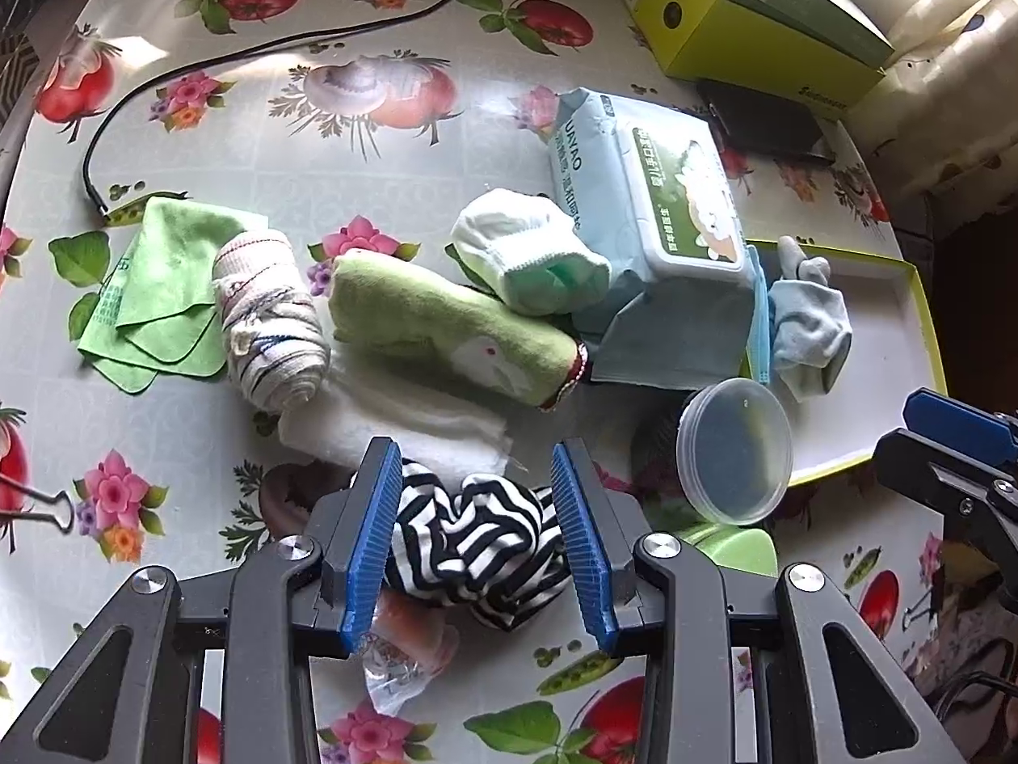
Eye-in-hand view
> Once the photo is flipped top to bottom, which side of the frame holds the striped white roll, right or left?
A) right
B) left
B)
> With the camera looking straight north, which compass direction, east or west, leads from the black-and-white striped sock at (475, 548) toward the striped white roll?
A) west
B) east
A)
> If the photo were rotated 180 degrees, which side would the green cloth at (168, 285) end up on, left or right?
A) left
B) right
B)
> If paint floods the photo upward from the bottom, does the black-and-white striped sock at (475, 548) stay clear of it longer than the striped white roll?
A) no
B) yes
A)
